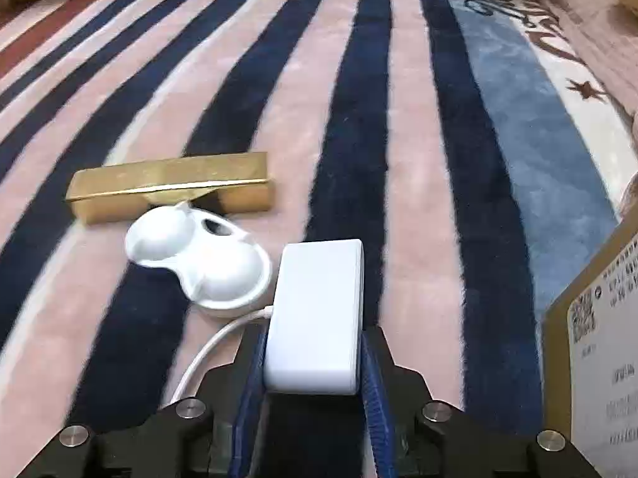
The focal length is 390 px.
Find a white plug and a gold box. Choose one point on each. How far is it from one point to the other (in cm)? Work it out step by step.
White plug: at (313, 339), depth ~ 10.9 cm
Gold box: at (110, 192), depth ~ 14.5 cm
Difference across the image ~ 9.6 cm
Depth difference = 14.5 - 10.9 = 3.6 cm
Straight-line distance = sqrt(difference across the image**2 + depth difference**2) = sqrt(9.6**2 + 3.6**2) = 10.3 cm
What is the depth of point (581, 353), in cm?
9.3
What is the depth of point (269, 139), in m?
0.185
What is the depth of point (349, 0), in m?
0.318
